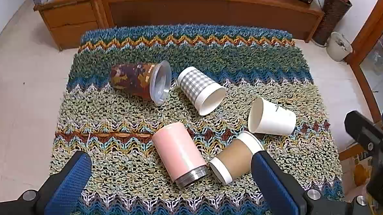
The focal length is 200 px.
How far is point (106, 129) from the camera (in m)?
0.384
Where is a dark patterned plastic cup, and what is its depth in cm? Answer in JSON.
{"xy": [140, 81], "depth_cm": 36.6}
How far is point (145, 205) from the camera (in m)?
0.311
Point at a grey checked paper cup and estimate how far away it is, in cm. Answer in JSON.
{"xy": [199, 90], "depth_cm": 35.7}
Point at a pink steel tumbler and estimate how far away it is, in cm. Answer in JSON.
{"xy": [179, 153], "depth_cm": 30.1}
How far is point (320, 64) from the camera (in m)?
1.309
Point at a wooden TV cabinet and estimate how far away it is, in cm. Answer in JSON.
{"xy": [201, 0], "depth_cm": 118.0}
